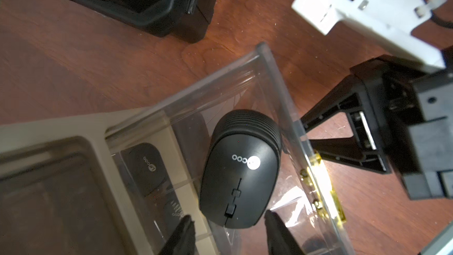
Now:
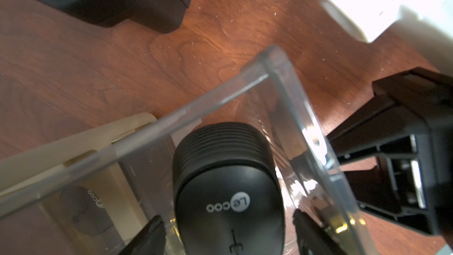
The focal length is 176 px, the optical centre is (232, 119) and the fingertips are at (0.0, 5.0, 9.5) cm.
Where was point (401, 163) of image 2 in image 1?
[355, 116]
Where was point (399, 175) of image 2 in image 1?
[359, 129]
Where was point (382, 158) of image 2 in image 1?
[346, 117]
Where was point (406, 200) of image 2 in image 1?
[364, 146]
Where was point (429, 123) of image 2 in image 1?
[365, 83]
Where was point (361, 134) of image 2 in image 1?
[328, 99]
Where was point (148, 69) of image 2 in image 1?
[180, 70]
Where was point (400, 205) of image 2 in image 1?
[361, 151]
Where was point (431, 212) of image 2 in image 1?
[380, 152]
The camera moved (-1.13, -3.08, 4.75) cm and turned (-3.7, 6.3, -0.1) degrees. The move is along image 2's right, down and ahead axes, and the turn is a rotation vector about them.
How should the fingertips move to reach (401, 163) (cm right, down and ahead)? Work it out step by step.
Same point in image 1: (355, 116)
Lens distortion: small
Without the rotation = (355, 116) rotated by (3.7, -6.3, 0.1) degrees = (328, 105)
Parallax in x = 328 − 401 = -73 px
Pixels from centre = 328 − 232 = 96 px
Depth = (focal length × move right − pixels from centre × move ahead) / parallax = (176 × (-1.13) − 96 × 4.75) / (-73) = (-198.88 − 456) / (-73) = -654.88 / (-73) = 9.0 cm
Right of the camera ≈ 8.7 cm
Down from the camera ≈ 2.1 cm
From the fingertips = (right, down, depth) − fingertips = (8.7, 2.1, 9.0) − (0.0, 5.0, 9.5) = (8.7, -2.9, -0.5) cm
Would the fingertips close on that exact spot? no
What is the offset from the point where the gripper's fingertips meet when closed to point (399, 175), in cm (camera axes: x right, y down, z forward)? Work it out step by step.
Same point in image 1: (359, 129)
Lens distortion: small
Without the rotation = (359, 129) rotated by (3.7, -6.3, 0.1) degrees = (331, 118)
Parallax in x = 331 − 399 = -68 px
Pixels from centre = 331 − 232 = 99 px
Depth = (focal length × move right − pixels from centre × move ahead) / parallax = (176 × (-1.13) − 99 × 4.75) / (-68) = (-198.88 − 470.25) / (-68) = -669.13 / (-68) = 9.8 cm
Right of the camera ≈ 9.4 cm
Down from the camera ≈ 2.9 cm
From the fingertips = (right, down, depth) − fingertips = (9.4, 2.9, 9.8) − (0.0, 5.0, 9.5) = (9.4, -2.1, 0.3) cm
Would the fingertips close on that exact spot? no
